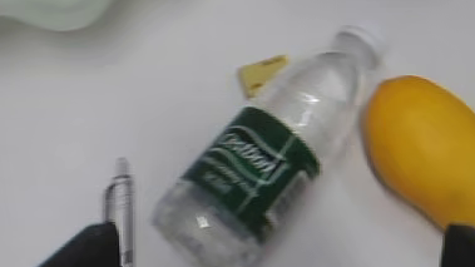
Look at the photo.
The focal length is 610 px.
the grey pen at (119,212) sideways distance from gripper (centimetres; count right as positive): -8.7
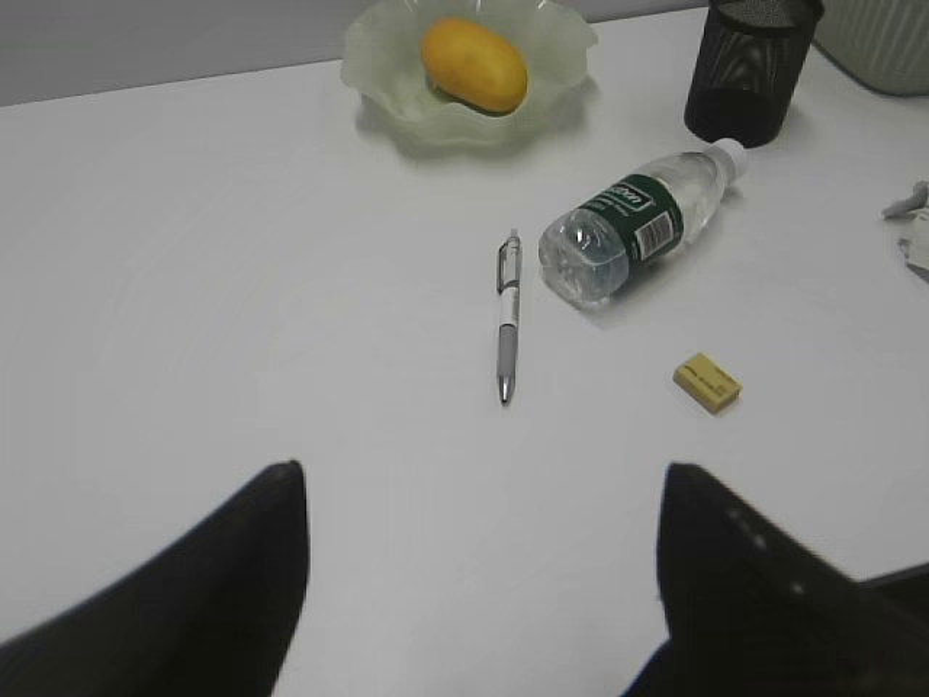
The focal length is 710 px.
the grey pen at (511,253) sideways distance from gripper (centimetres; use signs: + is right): +2.7
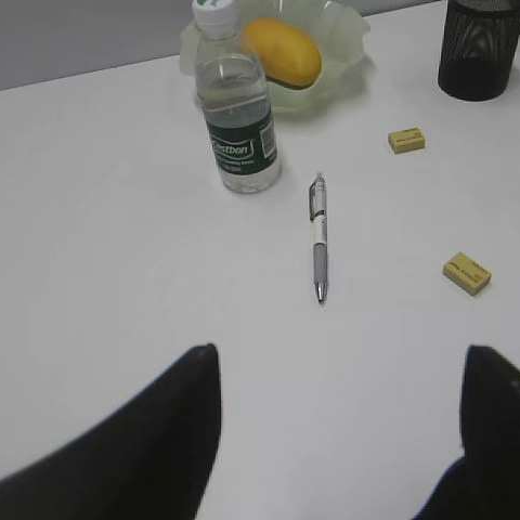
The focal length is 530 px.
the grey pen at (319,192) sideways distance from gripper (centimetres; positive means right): -1.3
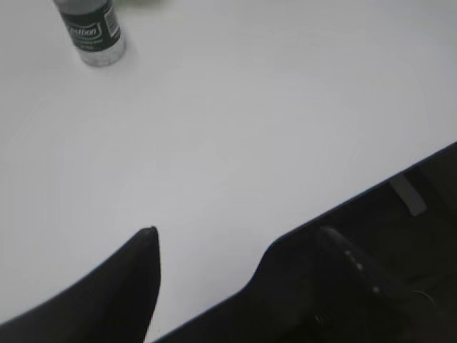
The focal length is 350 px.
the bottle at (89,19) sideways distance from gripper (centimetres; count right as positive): -15.4
